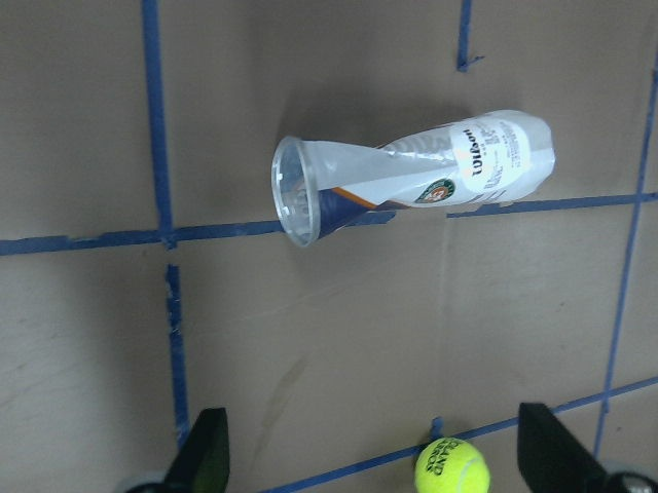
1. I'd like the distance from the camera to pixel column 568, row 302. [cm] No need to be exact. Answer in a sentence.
The camera depth at pixel column 568, row 302 is 51 centimetres.
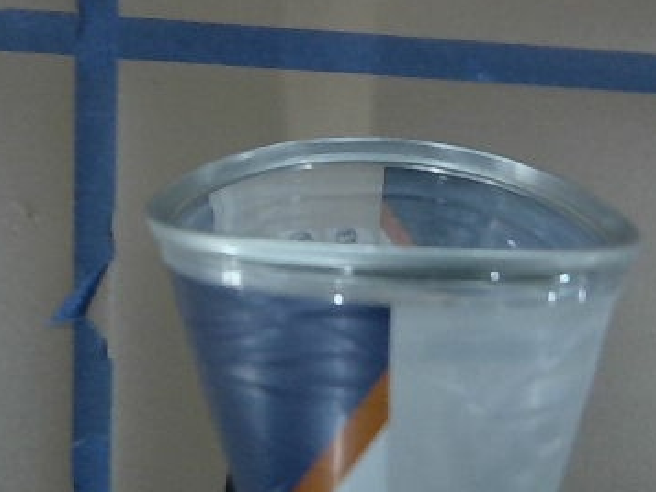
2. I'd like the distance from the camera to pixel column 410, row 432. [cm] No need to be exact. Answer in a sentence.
The camera depth at pixel column 410, row 432 is 13 centimetres.
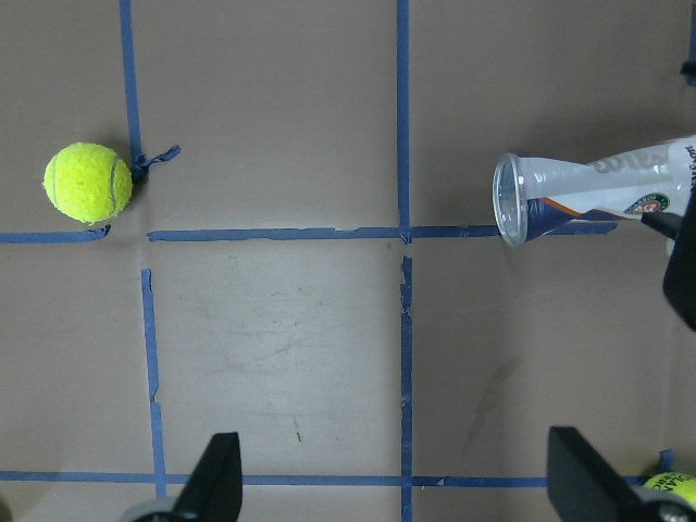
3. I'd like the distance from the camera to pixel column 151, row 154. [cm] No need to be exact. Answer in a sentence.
The camera depth at pixel column 151, row 154 is 45 centimetres.
